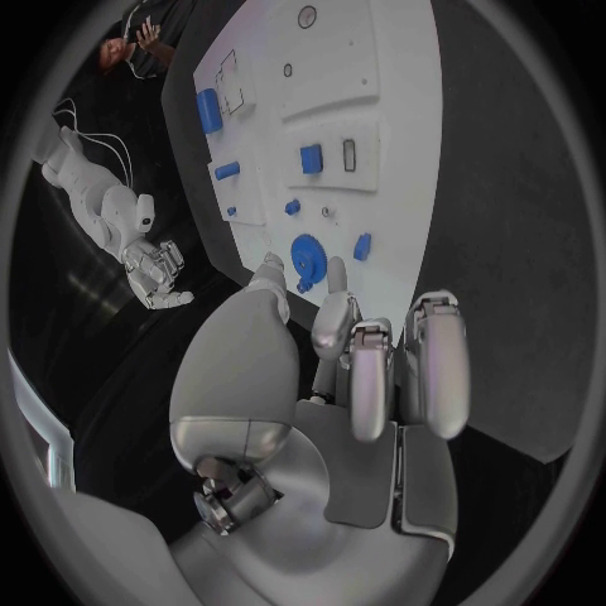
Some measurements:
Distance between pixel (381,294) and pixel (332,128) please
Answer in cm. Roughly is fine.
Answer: 16 cm
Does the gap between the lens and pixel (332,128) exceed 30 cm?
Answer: No
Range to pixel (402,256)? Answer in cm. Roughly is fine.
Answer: 16 cm
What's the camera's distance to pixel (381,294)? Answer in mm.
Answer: 199 mm
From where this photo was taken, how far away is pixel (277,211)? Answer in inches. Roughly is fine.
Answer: 9 in
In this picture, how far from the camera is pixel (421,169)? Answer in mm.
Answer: 104 mm
